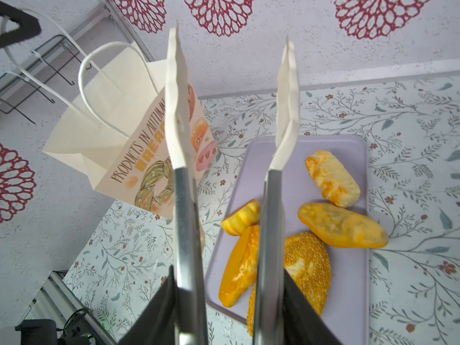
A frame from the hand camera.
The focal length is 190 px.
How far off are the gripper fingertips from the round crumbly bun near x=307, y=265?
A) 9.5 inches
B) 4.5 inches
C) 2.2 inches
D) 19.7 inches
A
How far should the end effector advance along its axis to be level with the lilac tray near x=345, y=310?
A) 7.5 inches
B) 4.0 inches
B
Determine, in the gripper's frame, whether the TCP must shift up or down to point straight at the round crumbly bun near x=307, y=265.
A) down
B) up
A
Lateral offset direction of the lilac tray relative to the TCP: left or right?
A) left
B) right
B
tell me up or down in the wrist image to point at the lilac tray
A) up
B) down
B
